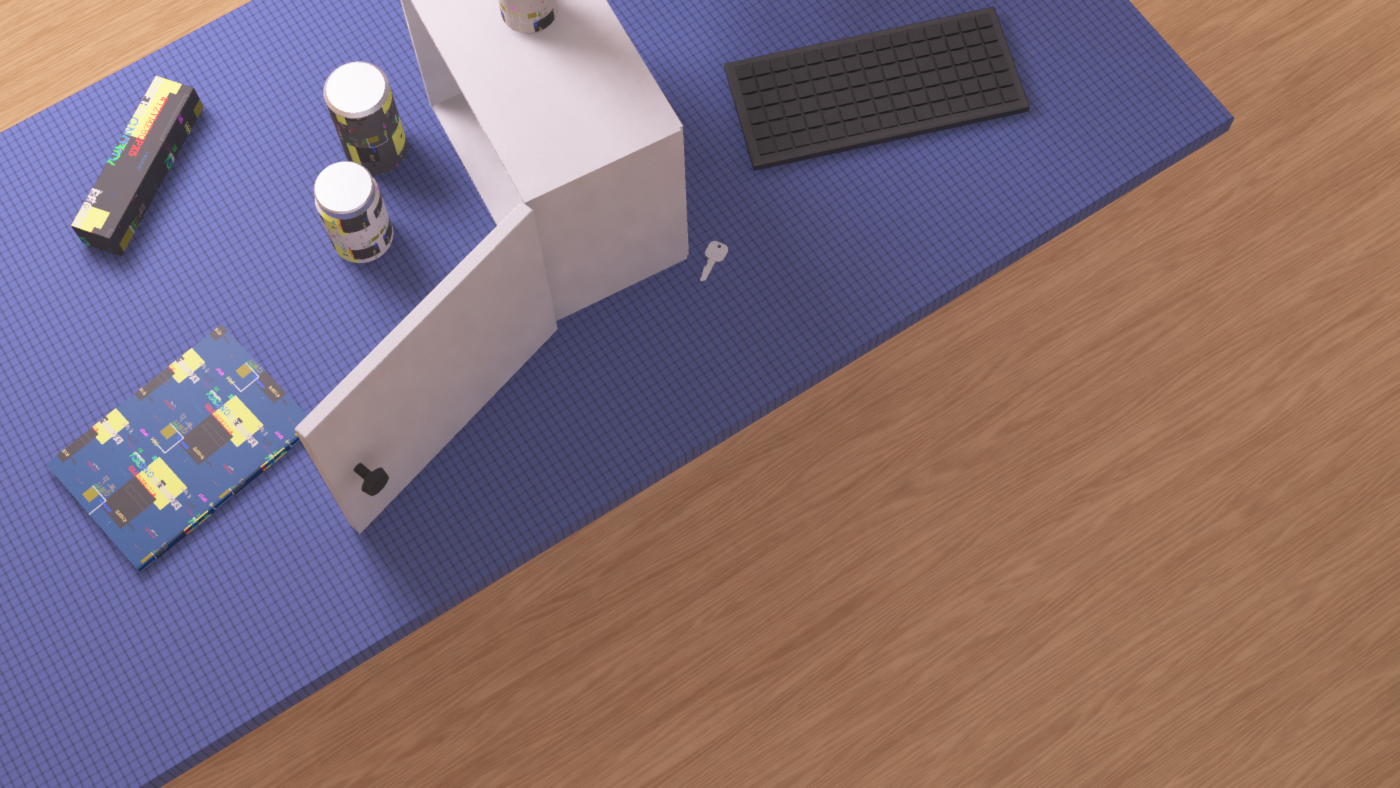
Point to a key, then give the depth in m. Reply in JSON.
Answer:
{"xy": [713, 257], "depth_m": 1.905}

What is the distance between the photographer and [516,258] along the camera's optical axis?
1.683 m

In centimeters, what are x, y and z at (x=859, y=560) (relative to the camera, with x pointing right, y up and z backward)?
(21.4, -22.3, -248.8)

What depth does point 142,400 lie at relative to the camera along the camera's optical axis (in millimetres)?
1843

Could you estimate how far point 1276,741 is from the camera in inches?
93.89

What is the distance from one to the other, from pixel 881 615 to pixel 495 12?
42.04 inches

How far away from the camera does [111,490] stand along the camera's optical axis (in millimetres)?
1807

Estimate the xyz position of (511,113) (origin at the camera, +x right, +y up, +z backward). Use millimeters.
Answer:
(-171, 255, -1685)

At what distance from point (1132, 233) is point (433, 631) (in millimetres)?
1139

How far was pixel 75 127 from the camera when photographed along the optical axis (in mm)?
1981

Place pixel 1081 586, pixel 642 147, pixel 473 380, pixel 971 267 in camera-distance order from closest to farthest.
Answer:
pixel 642 147 → pixel 473 380 → pixel 971 267 → pixel 1081 586

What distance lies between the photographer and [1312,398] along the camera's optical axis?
8.430 ft

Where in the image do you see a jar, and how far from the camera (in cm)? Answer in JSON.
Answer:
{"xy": [353, 212], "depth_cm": 181.6}

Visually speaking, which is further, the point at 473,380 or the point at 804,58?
the point at 804,58

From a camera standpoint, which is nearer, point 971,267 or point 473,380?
point 473,380

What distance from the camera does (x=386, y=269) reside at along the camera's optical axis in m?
1.909

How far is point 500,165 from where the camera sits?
1.947 m

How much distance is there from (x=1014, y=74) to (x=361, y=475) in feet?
2.678

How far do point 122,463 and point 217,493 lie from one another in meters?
0.102
